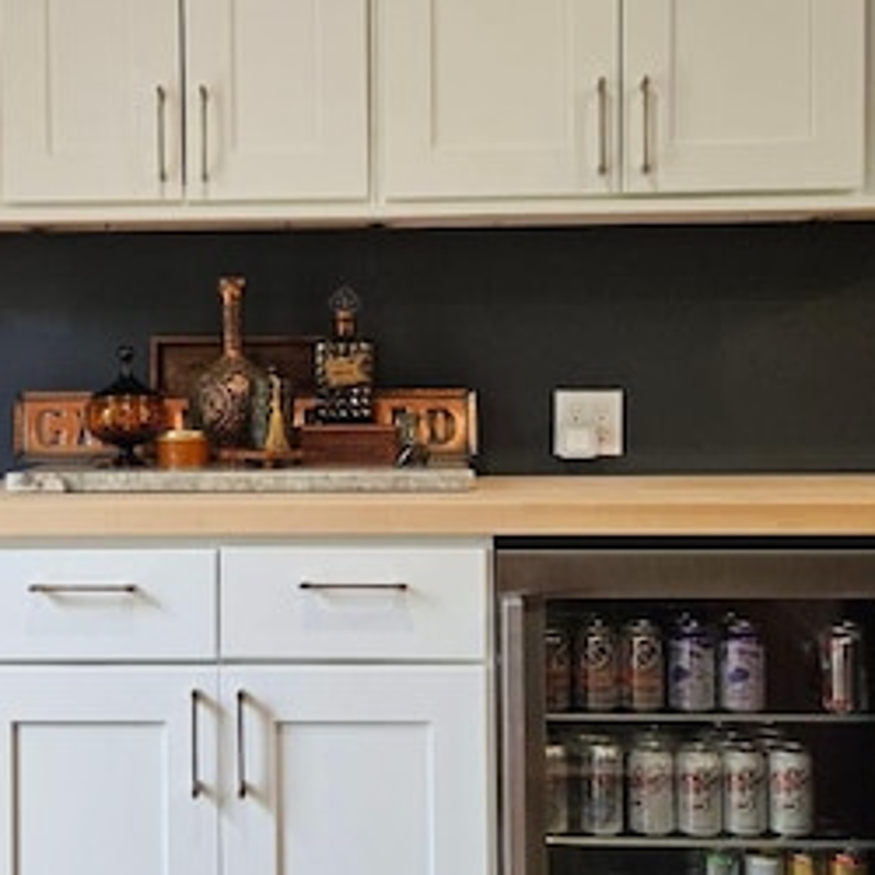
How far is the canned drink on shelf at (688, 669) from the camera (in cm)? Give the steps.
Edge pixels: (690, 613), (690, 713)
True span: about 15.3 cm
Apparent span = 713 - 613 = 100 px
Focal length: about 1470 px
Depth = focal length * true span / apparent span = 1470 * 15.3 / 100 = 224.9 cm
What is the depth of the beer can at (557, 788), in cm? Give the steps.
Edge pixels: (558, 741), (560, 835)
True span: about 14.6 cm
Apparent span = sqrt((560 - 558)^2 + (835 - 741)^2) = 94 px
Depth = focal length * true span / apparent span = 1470 * 14.6 / 94 = 228.3 cm
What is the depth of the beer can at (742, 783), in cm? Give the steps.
Edge pixels: (744, 740), (745, 838)
True span: about 15.2 cm
Apparent span = sqrt((745 - 744)^2 + (838 - 740)^2) = 98 px
Depth = focal length * true span / apparent span = 1470 * 15.2 / 98 = 228.0 cm
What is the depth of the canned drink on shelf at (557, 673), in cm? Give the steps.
Edge pixels: (556, 624), (559, 713)
True span: about 13.7 cm
Apparent span = sqrt((559 - 556)^2 + (713 - 624)^2) = 89 px
Depth = focal length * true span / apparent span = 1470 * 13.7 / 89 = 226.3 cm
